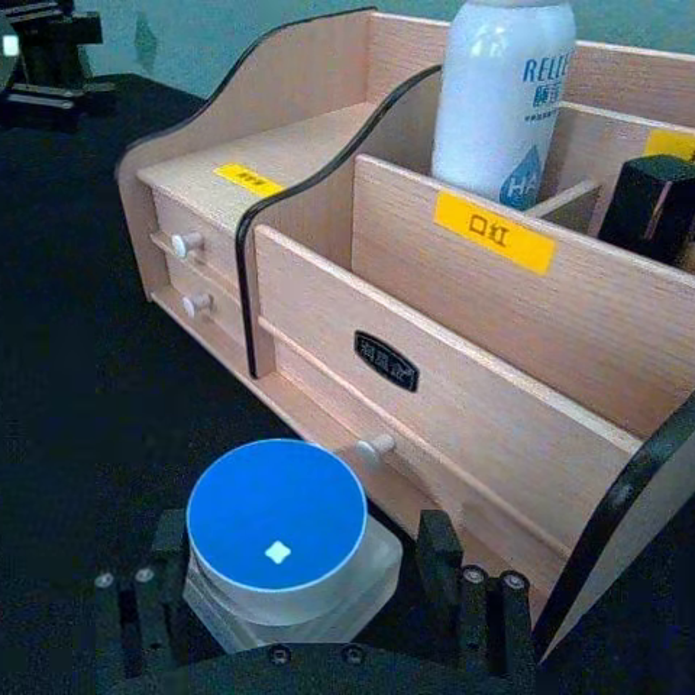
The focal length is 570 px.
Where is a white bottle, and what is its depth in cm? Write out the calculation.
Position in the image: (510, 47)
Edge pixels: (443, 80), (556, 108)
Size in the image = sqrt((556 - 443)**2 + (108 - 80)**2) = 116 px
Real size ~ 4.1 cm
Depth = focal length * real size / size in the image = 570 * 4.1 / 116 = 20.1 cm
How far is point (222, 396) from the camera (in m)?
0.291
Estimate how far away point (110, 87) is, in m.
0.337
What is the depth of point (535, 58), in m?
0.191
